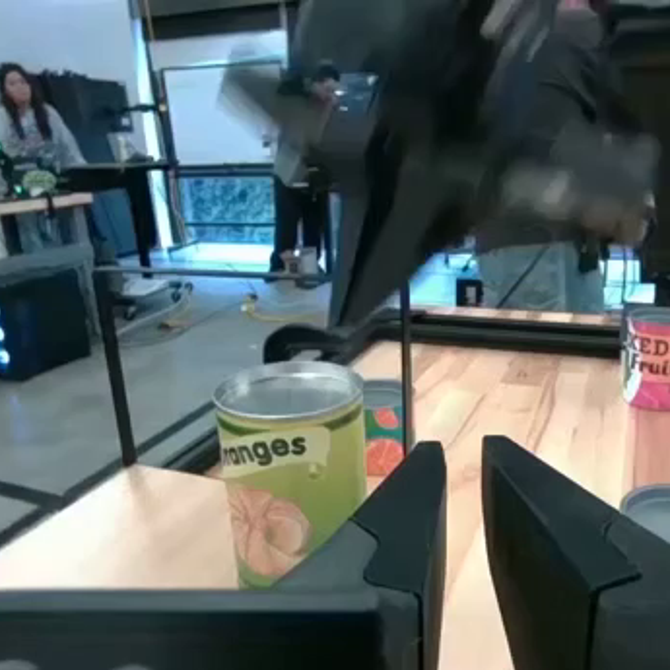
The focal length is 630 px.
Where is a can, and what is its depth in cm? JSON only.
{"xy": [288, 404], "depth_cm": 27.3}
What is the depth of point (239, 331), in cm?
396.3
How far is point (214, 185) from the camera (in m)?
5.10
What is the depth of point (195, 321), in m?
4.14
